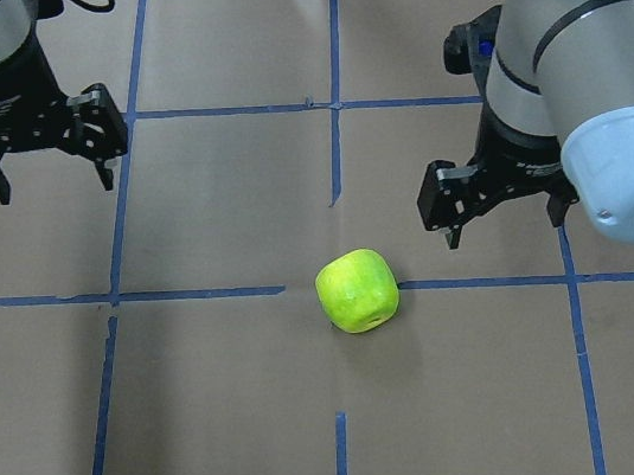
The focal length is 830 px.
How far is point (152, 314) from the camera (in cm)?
88.8
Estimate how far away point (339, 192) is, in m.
0.935
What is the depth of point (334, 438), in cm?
81.7
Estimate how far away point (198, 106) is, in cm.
99.0
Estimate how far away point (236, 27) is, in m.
1.041
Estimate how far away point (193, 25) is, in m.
1.044
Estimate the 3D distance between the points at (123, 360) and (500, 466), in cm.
39.7
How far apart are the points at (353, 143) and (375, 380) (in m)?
0.288
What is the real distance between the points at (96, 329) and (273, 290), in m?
0.191
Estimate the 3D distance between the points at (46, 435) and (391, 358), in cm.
35.7
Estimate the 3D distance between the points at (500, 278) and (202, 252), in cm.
32.3
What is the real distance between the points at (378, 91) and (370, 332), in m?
0.310
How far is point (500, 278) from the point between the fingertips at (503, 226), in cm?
16.8
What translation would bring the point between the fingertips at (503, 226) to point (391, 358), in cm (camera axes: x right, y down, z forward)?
-8.5, 12.3, 13.2
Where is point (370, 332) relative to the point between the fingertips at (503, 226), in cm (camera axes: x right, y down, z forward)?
-10.6, 9.6, 14.5
